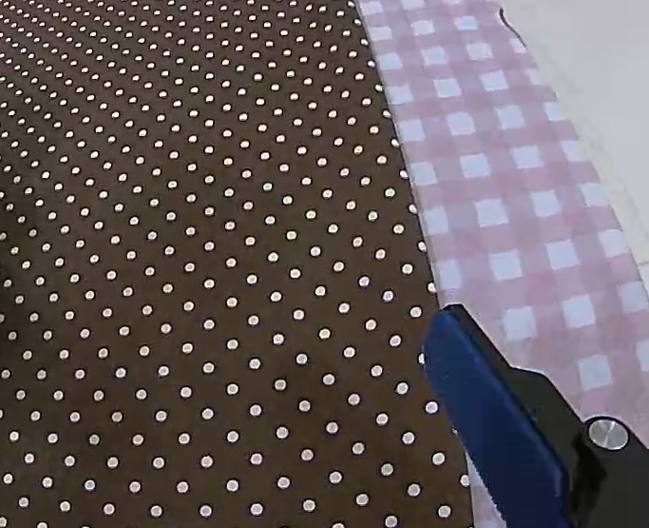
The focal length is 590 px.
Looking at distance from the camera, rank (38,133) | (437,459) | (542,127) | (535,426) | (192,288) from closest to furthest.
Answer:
1. (535,426)
2. (437,459)
3. (192,288)
4. (542,127)
5. (38,133)

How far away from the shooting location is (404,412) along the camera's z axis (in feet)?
0.615

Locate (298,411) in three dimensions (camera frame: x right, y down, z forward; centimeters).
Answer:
(-0.7, 4.9, 19.0)

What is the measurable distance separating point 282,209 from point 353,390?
0.263 feet

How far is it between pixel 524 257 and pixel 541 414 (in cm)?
13.5

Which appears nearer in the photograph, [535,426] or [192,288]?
[535,426]

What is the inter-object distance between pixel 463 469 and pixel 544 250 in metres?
0.086

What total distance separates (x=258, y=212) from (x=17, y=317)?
107mm

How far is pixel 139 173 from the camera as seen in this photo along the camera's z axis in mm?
249

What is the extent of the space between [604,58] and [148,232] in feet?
4.455

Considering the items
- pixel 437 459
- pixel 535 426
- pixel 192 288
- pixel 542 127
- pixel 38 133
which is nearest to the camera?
pixel 535 426

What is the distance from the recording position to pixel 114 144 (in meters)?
0.260

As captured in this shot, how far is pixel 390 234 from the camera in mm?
222

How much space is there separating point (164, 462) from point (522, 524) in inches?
5.17

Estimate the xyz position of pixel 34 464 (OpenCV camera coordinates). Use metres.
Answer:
(-0.097, 0.075, 0.182)

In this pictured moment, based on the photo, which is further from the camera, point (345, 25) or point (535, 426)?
point (345, 25)

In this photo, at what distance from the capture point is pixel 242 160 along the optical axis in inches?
9.80

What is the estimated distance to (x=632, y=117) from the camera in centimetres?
116.3

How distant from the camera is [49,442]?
18.7 cm

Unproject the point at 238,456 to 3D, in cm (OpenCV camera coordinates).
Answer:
(-2.5, 6.3, 18.3)

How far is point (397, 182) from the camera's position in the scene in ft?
0.770

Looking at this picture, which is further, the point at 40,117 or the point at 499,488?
the point at 40,117

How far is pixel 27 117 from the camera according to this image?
0.910ft
